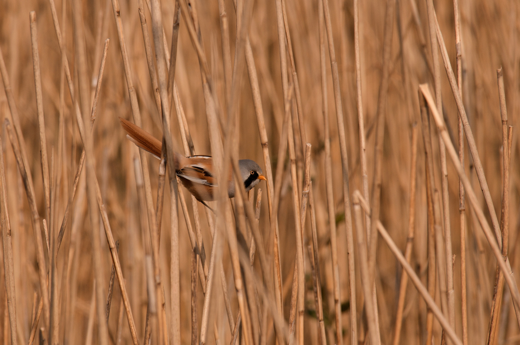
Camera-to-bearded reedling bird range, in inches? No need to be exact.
21 inches from the camera.
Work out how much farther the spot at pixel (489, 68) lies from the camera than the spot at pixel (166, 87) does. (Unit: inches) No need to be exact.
Around 14 inches, I think.
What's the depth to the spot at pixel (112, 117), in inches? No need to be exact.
Close to 30 inches.
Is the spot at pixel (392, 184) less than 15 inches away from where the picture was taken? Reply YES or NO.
NO
